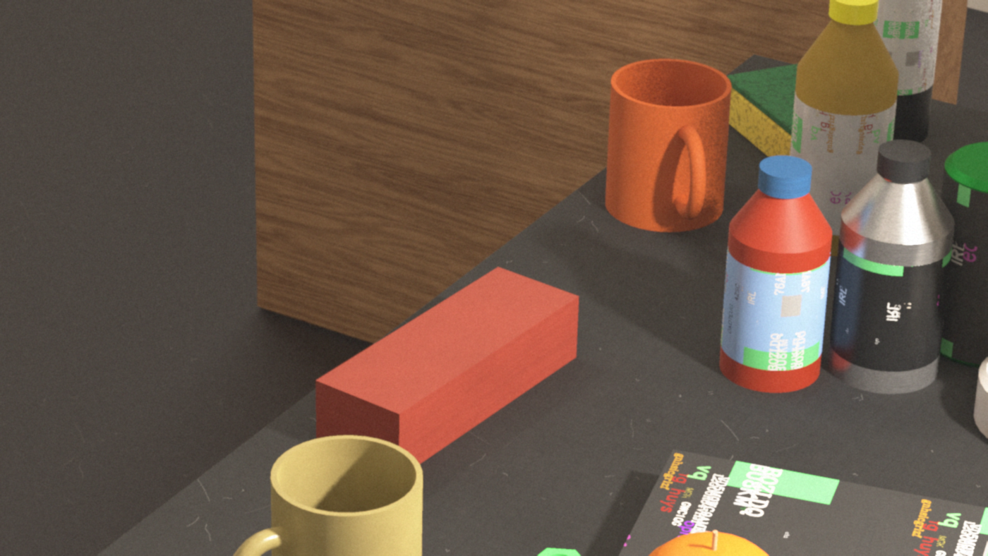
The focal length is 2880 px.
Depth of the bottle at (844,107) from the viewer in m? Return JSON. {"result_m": 1.79}
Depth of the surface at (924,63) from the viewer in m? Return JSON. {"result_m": 1.96}
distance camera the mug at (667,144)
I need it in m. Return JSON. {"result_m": 1.83}
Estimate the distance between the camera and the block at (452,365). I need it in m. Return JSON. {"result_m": 1.62}
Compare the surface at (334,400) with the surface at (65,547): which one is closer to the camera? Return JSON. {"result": "surface at (334,400)"}
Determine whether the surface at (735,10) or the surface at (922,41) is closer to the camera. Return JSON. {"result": "surface at (922,41)"}
